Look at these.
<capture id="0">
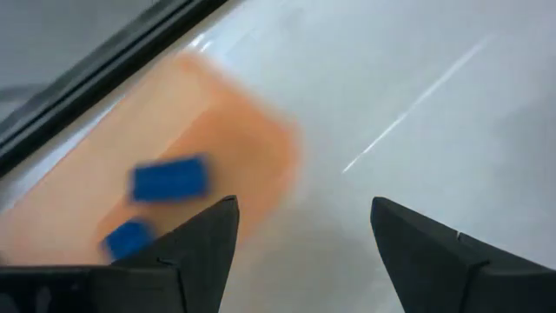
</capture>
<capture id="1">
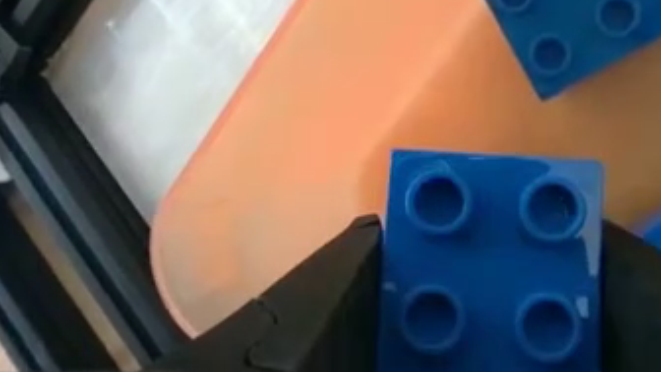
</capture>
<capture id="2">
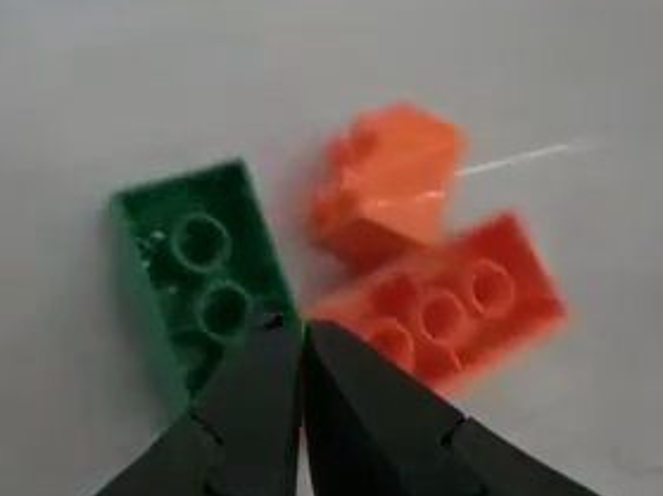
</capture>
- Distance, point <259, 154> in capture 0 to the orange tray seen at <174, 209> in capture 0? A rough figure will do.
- 3 inches.
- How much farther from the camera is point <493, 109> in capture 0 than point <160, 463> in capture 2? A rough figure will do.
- 7 inches.
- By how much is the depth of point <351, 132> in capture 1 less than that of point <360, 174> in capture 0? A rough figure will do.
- 2 inches.
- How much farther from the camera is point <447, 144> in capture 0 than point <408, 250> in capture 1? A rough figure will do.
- 5 inches.
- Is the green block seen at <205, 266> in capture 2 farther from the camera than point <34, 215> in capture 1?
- No.
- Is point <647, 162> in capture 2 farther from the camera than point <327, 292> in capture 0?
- Yes.
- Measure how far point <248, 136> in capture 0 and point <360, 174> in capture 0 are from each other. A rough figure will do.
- 4 inches.
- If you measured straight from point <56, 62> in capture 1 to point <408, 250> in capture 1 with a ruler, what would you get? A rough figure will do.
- 8 inches.
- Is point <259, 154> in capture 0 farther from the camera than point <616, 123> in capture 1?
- Yes.
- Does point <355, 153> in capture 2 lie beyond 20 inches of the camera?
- No.
